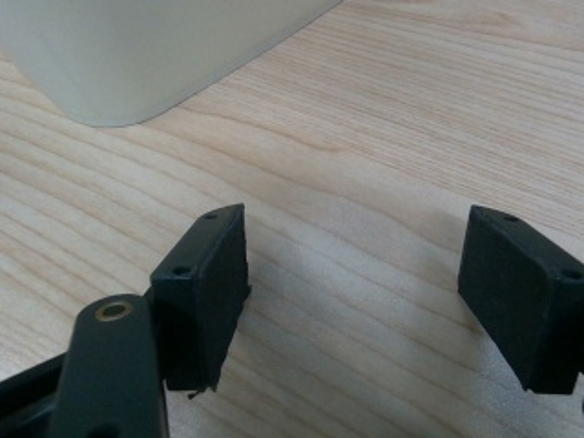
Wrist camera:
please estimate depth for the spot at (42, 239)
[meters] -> about 0.119 meters
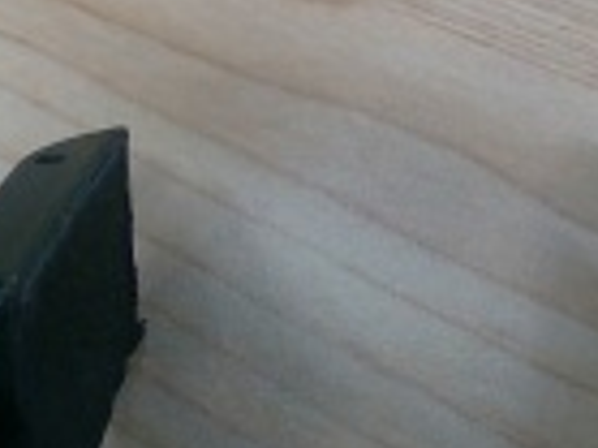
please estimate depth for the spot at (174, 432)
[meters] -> about 0.103 meters
